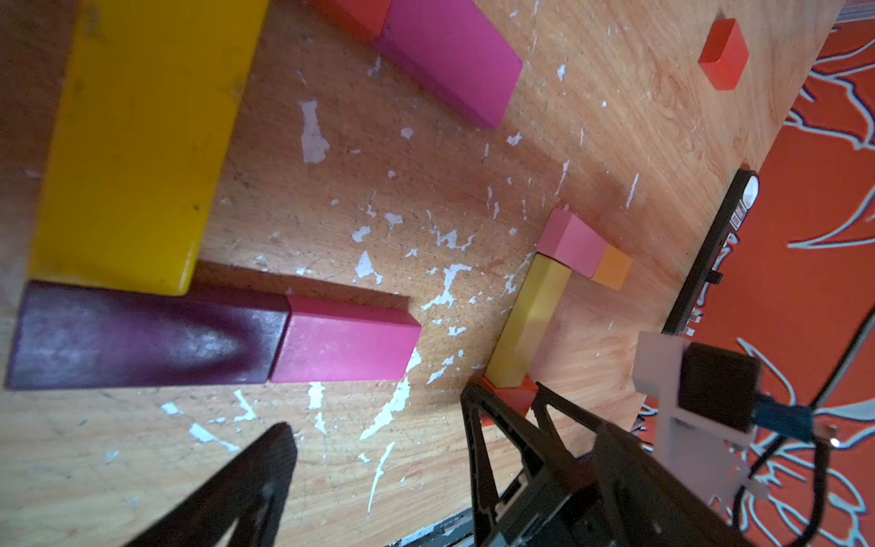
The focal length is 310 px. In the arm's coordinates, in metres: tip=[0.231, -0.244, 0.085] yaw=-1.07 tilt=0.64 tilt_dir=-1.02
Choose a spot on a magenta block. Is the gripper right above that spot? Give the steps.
Magenta block: pixel (343, 341)
Spot straight below the gripper: (370, 346)
Error right in the image ≈ -0.011 m
Error up in the image ≈ 0.007 m
Image right, in the arm's axes = (cos(yaw), sin(yaw)) = (cos(-1.07), sin(-1.07)) = (0.480, -0.877)
Image up, in the arm's axes = (-sin(yaw), cos(yaw)) = (0.877, 0.480)
Move = error right * image right + error up * image up = -0.011 * (0.480, -0.877) + 0.007 * (0.877, 0.480) = (0.001, 0.013) m
Target = tip + move = (0.231, -0.244) + (0.001, 0.013) = (0.232, -0.231) m
Length of the move = sqrt(0.001^2 + 0.013^2) = 0.013 m
Lined up (within 0.02 m)? 0.013 < 0.02, so yes
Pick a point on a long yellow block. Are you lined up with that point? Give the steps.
Long yellow block: pixel (136, 142)
Spot straight below the gripper: (370, 346)
Error right in the image ≈ -0.051 m
Error up in the image ≈ 0.079 m
Image right, in the arm's axes = (cos(yaw), sin(yaw)) = (cos(-1.07), sin(-1.07)) = (0.480, -0.877)
Image up, in the arm's axes = (-sin(yaw), cos(yaw)) = (0.877, 0.480)
Move = error right * image right + error up * image up = -0.051 * (0.480, -0.877) + 0.079 * (0.877, 0.480) = (0.045, 0.083) m
Target = tip + move = (0.231, -0.244) + (0.045, 0.083) = (0.276, -0.161) m
Length of the move = sqrt(0.045^2 + 0.083^2) = 0.094 m
Lined up (within 0.02 m)? 0.094 >= 0.02, so no
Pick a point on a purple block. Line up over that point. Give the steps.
Purple block: pixel (136, 336)
Spot straight below the gripper: (370, 346)
Error right in the image ≈ -0.066 m
Error up in the image ≈ 0.033 m
Image right, in the arm's axes = (cos(yaw), sin(yaw)) = (cos(-1.07), sin(-1.07)) = (0.480, -0.877)
Image up, in the arm's axes = (-sin(yaw), cos(yaw)) = (0.877, 0.480)
Move = error right * image right + error up * image up = -0.066 * (0.480, -0.877) + 0.033 * (0.877, 0.480) = (-0.003, 0.074) m
Target = tip + move = (0.231, -0.244) + (-0.003, 0.074) = (0.228, -0.170) m
Length of the move = sqrt((-0.003)^2 + 0.074^2) = 0.074 m
Lined up before the move (within 0.02 m)? 0.074 >= 0.02, so no
